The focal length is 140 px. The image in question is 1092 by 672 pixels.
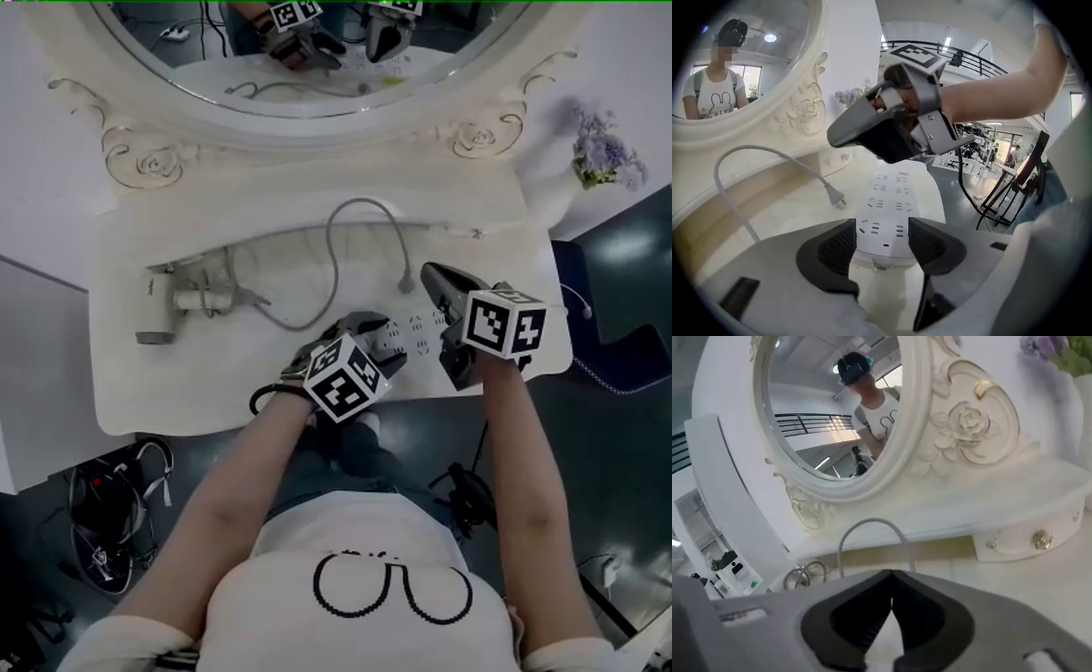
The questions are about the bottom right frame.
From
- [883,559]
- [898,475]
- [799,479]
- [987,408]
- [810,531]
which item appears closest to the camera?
[987,408]

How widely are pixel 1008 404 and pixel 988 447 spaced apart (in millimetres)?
80

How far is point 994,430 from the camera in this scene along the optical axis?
170 millimetres

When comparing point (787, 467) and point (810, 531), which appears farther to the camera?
point (810, 531)

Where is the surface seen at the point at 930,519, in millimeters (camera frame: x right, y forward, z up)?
(74, 206, -23)

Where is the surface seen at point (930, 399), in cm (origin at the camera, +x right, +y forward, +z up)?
(7.7, 18.9, 17.3)

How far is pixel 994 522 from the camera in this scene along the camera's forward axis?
0.425ft

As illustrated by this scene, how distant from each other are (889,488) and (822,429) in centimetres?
488.2

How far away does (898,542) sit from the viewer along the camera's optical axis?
0.680 ft

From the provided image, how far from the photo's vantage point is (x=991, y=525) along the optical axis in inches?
5.17

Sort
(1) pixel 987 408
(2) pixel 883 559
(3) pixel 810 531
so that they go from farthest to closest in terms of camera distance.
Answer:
(3) pixel 810 531 → (2) pixel 883 559 → (1) pixel 987 408

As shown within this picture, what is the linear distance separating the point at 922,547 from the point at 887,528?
0.101m

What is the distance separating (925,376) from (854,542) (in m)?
0.320

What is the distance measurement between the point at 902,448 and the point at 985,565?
0.242 meters

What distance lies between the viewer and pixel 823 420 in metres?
4.094

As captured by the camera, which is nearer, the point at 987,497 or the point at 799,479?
the point at 987,497

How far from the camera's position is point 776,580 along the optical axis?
346 millimetres

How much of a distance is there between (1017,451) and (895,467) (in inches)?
9.02

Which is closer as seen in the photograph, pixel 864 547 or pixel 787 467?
pixel 864 547

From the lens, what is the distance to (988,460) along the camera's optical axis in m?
0.201

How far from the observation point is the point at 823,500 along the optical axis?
400mm

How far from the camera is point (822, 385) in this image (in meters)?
3.845

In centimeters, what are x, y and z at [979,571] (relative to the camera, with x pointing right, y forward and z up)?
(14.3, 17.1, -10.4)
